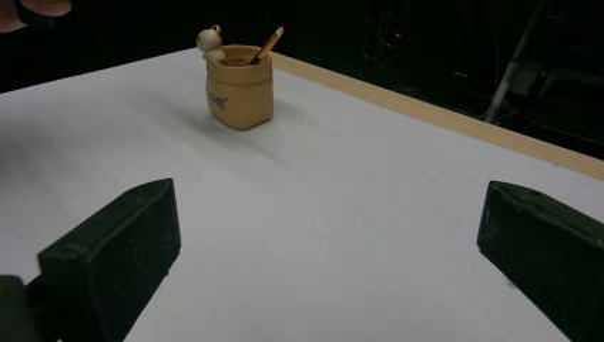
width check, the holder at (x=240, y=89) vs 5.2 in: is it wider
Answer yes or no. No.
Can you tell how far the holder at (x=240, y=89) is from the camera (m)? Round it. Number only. 0.33
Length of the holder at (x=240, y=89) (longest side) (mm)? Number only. 106
